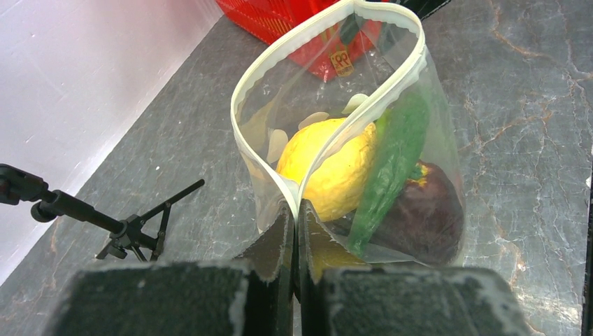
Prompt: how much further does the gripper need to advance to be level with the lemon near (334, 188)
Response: 32 mm

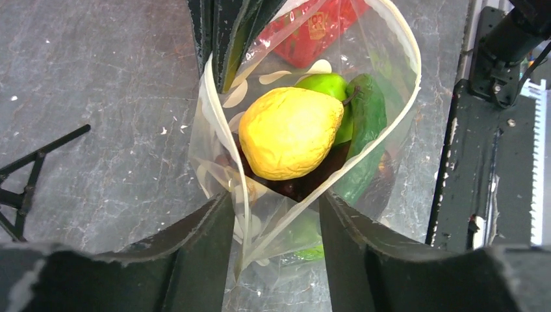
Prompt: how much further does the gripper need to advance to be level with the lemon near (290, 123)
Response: 62 mm

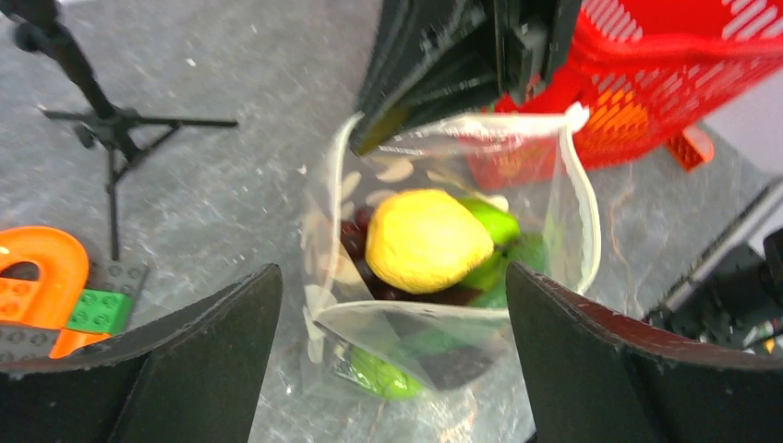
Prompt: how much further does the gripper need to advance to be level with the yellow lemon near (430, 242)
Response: 71 mm

